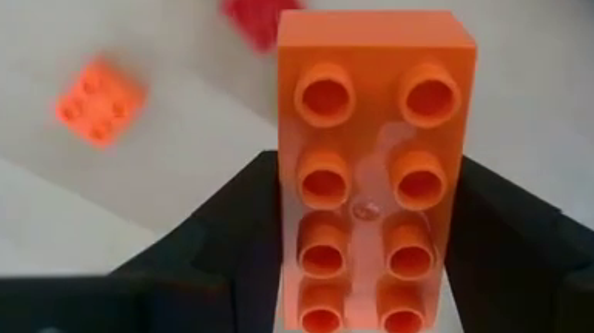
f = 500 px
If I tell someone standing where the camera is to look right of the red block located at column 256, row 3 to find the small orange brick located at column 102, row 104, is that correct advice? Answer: No
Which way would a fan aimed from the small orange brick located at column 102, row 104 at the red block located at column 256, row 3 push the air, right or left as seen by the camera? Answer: Right
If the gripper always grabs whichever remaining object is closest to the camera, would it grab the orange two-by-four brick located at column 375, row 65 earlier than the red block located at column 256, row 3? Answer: Yes
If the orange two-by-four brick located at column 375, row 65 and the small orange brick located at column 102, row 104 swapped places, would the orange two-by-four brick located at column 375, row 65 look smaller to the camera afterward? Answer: Yes
